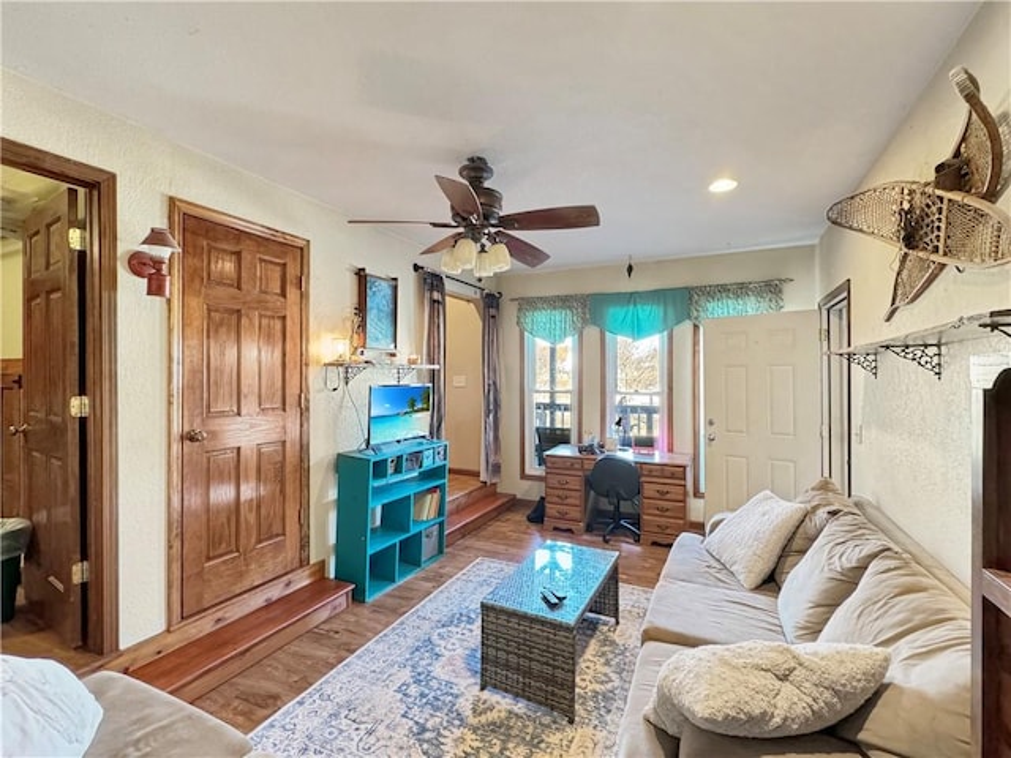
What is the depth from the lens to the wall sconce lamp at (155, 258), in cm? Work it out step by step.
Opposite edges: (153, 227), (153, 297)
Real span parallel to the image plane ≈ 32.0 cm
Span in pixels = 297 - 227 = 70 px
Focal length ≈ 480 px
Depth = focal length · real span / span in pixels = 480 · 32.0 / 70 = 219.4 cm
